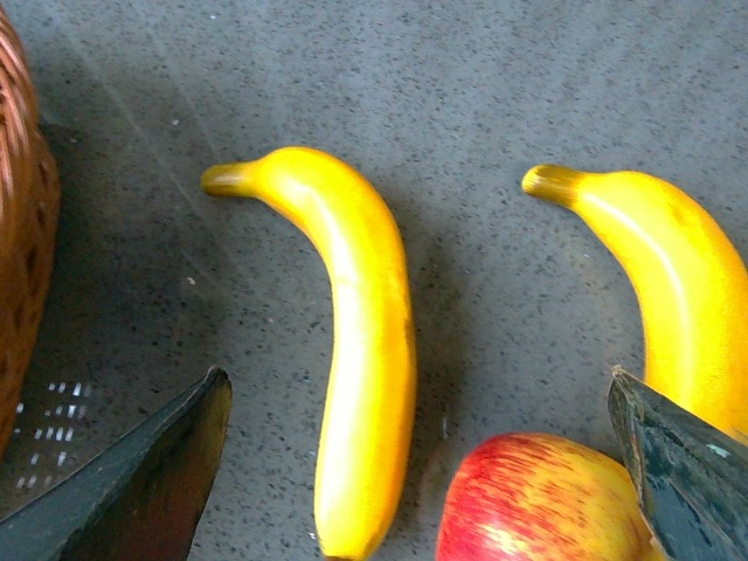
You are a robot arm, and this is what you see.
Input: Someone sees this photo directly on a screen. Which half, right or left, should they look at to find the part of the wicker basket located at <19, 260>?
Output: left
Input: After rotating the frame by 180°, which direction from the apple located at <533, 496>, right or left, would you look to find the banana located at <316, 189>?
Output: right
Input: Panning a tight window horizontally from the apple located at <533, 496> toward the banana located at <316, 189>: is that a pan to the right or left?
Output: left
